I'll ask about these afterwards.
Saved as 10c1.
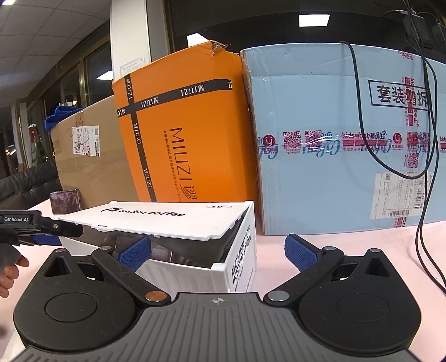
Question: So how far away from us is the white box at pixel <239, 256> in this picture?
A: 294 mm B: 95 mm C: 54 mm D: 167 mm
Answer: D

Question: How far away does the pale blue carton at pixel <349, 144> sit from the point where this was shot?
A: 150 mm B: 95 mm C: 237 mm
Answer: C

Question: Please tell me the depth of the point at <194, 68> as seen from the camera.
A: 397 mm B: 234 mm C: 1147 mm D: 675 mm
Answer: B

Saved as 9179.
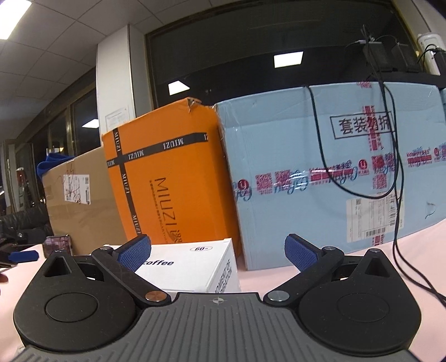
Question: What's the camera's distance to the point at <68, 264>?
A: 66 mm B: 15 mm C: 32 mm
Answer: A

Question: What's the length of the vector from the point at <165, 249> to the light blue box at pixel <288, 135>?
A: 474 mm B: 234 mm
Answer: B

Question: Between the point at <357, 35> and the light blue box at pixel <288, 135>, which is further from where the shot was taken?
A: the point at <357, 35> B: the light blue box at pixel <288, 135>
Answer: A

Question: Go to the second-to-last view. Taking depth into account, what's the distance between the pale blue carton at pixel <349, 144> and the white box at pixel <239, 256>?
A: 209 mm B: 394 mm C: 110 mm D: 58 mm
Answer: A

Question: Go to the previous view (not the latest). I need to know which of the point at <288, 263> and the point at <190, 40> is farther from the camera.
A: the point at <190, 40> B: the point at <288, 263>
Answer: A

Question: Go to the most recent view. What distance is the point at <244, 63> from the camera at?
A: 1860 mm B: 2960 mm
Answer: B

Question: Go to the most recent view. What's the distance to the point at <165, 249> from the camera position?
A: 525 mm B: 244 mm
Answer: B

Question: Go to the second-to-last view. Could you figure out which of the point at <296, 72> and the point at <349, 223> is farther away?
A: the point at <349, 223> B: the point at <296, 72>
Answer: A

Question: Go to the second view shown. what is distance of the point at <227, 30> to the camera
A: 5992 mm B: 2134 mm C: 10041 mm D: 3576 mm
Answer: B

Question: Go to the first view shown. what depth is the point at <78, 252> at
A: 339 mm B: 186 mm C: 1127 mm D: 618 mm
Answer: B

